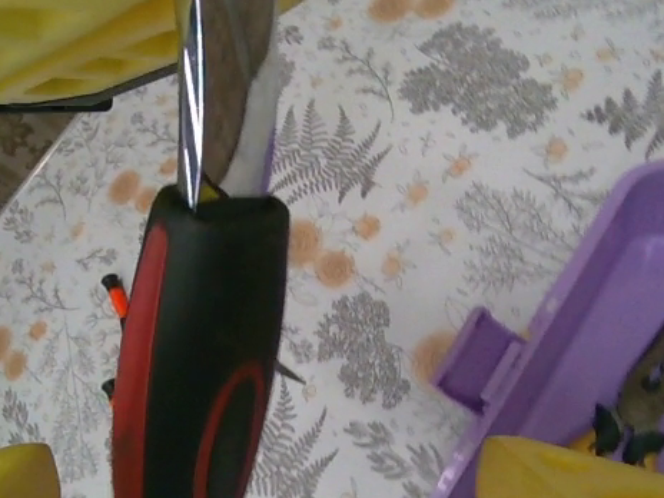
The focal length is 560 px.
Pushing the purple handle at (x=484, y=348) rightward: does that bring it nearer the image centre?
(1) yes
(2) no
(2) no
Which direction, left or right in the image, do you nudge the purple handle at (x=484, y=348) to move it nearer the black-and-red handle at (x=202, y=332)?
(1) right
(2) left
(2) left
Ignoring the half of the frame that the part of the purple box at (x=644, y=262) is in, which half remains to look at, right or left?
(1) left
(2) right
(1) left
